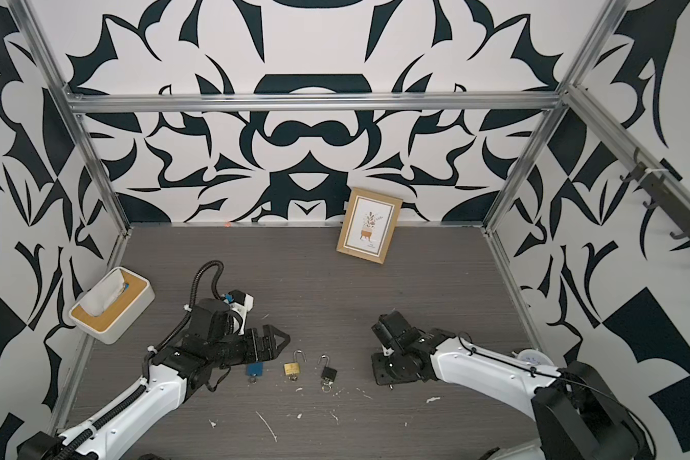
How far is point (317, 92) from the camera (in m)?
0.96
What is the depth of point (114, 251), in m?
1.23
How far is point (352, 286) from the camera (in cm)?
109.4
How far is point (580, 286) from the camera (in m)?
0.91
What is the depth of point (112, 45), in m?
0.87
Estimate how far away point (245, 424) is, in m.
0.85
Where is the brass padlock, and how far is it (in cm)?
(292, 369), 92.7 cm
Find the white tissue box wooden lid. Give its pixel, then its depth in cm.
(102, 313), 97.4 cm
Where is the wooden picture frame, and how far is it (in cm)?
(370, 223), 111.6 cm
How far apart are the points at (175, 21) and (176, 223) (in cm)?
61.1
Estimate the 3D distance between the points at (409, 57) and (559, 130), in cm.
44.2
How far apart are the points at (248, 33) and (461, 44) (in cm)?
47.6
